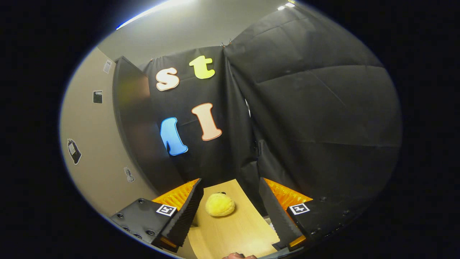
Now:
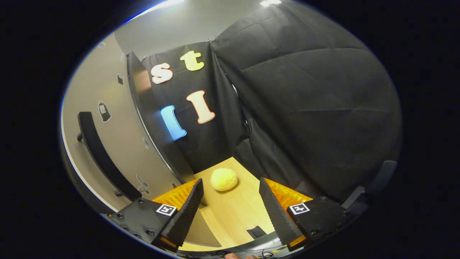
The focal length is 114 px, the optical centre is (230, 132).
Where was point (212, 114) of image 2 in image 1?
[219, 131]
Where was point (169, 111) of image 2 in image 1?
[170, 123]
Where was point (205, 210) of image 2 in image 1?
[194, 231]
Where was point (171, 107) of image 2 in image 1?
[174, 119]
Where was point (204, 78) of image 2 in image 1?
[214, 89]
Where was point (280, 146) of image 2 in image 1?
[289, 175]
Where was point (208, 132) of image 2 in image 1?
[212, 150]
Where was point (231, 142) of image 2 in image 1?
[237, 163]
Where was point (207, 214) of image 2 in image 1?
[197, 236]
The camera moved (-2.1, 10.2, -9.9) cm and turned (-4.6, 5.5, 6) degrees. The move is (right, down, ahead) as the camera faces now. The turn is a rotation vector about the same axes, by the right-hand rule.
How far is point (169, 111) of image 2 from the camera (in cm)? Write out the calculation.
Match in image 1: (170, 123)
Lens distortion: too large to triangulate
Depth by eye ~ 76.4 cm
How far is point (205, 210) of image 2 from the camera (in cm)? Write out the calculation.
Match in image 1: (194, 231)
Lens distortion: too large to triangulate
Depth by eye ~ 49.2 cm
